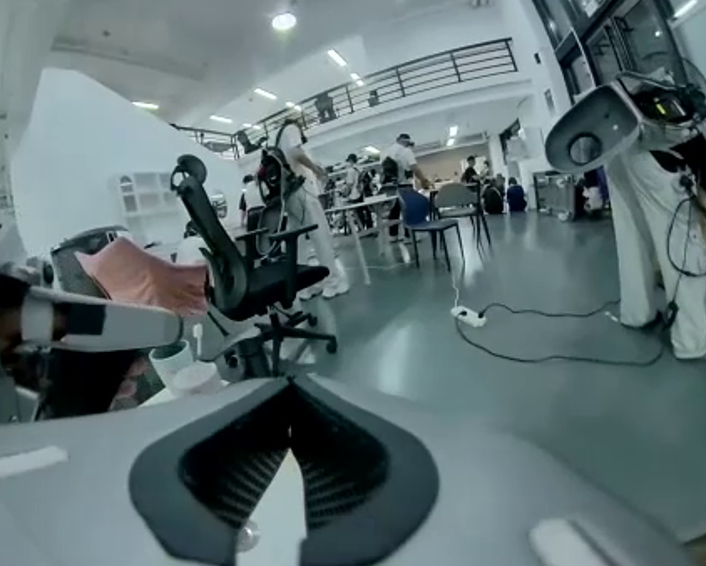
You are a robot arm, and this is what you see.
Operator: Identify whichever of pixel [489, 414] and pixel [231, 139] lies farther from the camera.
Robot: pixel [231, 139]
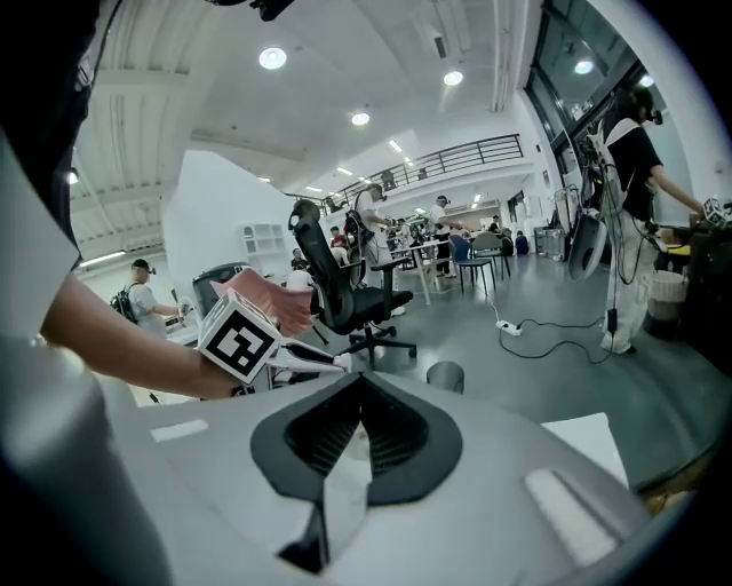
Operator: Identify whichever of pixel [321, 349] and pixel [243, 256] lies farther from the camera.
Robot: pixel [243, 256]
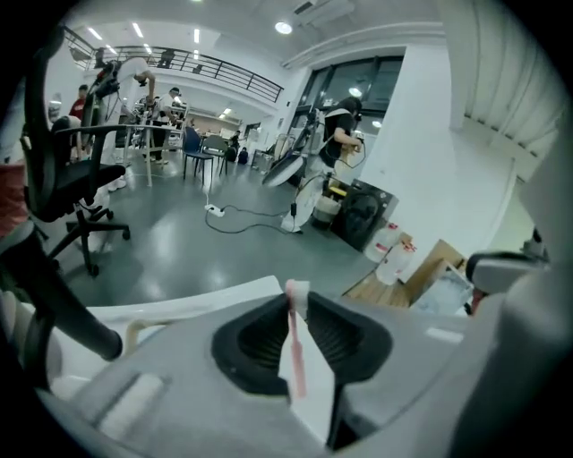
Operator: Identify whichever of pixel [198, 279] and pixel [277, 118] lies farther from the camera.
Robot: pixel [277, 118]
